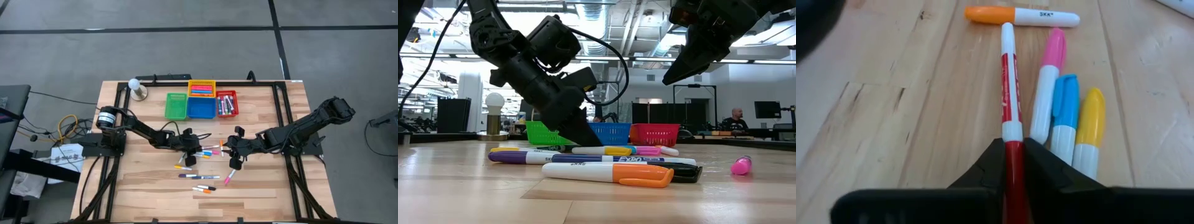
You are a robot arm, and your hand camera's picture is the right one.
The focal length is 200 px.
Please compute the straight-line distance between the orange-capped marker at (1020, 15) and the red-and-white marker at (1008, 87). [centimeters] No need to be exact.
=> About 6 cm.
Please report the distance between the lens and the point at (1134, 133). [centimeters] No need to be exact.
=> About 10 cm.
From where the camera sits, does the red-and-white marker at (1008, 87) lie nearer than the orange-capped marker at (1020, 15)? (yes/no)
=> Yes.
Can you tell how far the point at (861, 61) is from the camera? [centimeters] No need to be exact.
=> About 12 cm.
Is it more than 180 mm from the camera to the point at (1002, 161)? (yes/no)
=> No.
